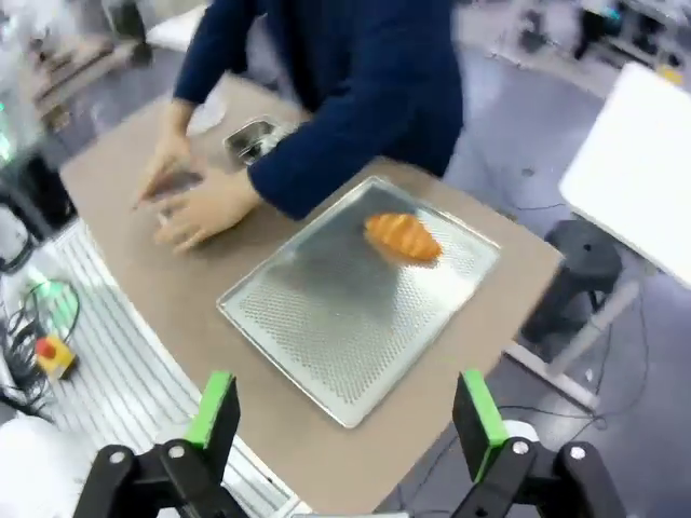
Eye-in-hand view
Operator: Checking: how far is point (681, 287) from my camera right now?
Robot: Estimated at 151.8 centimetres.
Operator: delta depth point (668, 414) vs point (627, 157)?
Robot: Point (668, 414) is farther by 35.7 centimetres.
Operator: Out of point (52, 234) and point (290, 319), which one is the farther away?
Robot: Point (52, 234) is the farther one.
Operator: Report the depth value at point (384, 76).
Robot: It's about 51.9 centimetres away.
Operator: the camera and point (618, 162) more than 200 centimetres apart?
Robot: No
